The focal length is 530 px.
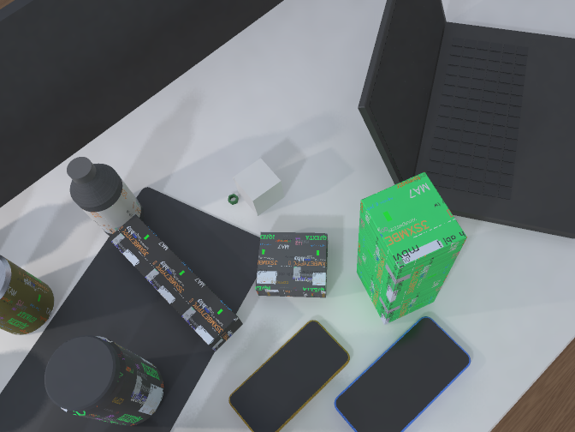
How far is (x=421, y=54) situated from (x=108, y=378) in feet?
1.82

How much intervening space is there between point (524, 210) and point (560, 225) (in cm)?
4.5

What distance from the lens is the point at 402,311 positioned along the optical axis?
632 millimetres

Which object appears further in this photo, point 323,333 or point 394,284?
point 323,333

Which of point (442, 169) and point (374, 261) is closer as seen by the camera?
point (374, 261)

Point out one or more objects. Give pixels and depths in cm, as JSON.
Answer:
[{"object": "jar", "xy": [103, 381], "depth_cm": 50.7}, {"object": "phone", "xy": [403, 380], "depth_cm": 61.8}, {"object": "laptop", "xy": [483, 116], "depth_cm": 75.6}, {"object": "can", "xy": [0, 294], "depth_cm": 60.4}]

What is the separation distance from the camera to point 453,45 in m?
0.82

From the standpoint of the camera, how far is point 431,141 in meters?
0.75

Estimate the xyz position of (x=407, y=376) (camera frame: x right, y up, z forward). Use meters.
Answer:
(0.140, -0.186, 0.619)

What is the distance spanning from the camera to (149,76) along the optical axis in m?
0.95

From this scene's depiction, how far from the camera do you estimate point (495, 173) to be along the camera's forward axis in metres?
0.72

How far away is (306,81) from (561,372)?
1.06 m

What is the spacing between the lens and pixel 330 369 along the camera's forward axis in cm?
63.1

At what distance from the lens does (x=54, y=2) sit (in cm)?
74.1

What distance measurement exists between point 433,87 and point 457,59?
64 millimetres

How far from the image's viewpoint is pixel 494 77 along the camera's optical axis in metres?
0.78

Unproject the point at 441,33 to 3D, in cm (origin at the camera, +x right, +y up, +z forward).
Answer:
(23.7, 28.0, 81.7)

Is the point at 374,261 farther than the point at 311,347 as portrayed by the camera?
No
